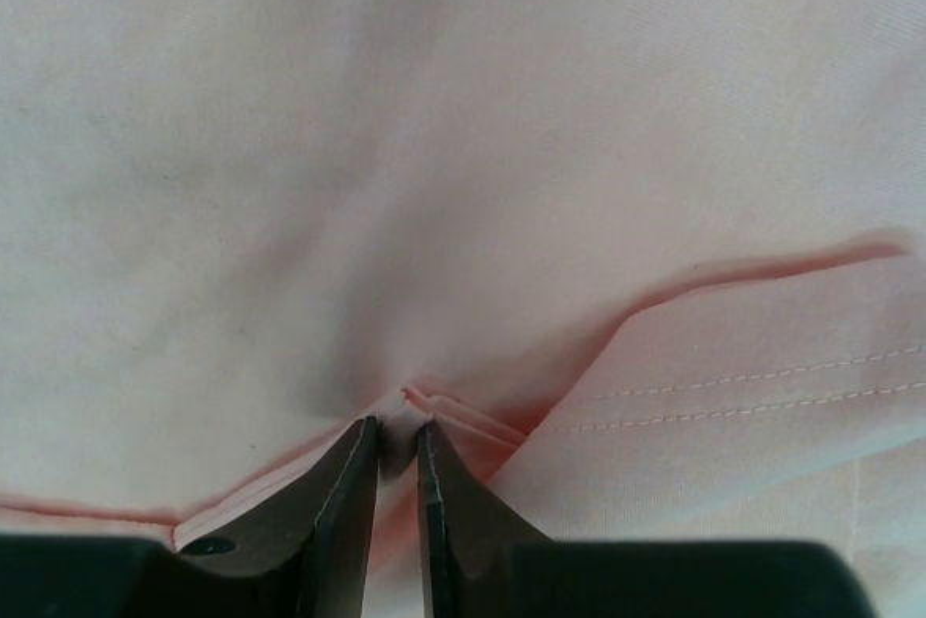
Query: Does the cloth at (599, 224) appear on the left or right relative to the tool tip?
[a] left
[b] right
Result: b
Query: Along the gripper's pointing direction, how far is the fingertip plane from the cloth? Answer in centimeters.
Result: 2.5 cm
